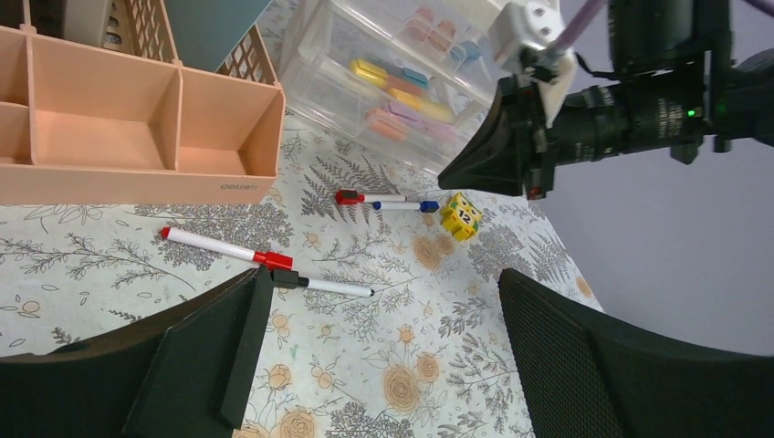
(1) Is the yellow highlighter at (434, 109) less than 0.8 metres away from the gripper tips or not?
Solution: Yes.
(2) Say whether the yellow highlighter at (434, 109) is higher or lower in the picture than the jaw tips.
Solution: Higher.
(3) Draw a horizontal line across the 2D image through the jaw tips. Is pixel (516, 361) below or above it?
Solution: Below.
